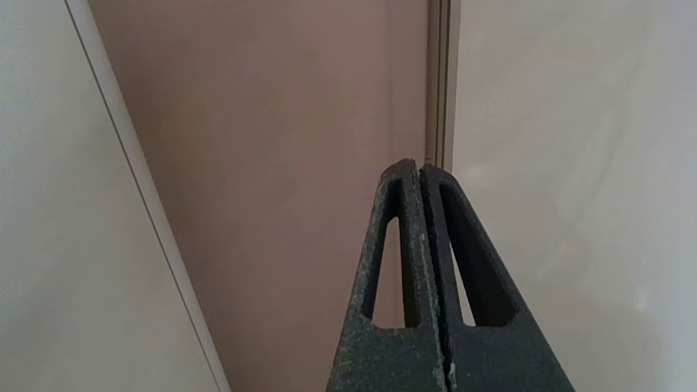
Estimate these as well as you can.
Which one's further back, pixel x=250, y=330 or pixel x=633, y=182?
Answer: Pixel x=250, y=330
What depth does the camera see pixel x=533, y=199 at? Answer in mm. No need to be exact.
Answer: 499 millimeters
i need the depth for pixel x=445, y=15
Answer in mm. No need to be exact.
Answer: 407 millimeters
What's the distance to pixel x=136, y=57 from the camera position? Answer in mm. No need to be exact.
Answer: 528 millimeters
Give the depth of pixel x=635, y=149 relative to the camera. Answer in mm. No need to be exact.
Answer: 463 millimeters
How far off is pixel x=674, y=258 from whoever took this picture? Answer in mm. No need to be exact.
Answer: 544 millimeters
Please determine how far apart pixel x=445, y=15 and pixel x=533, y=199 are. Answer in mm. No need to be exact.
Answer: 208 millimeters
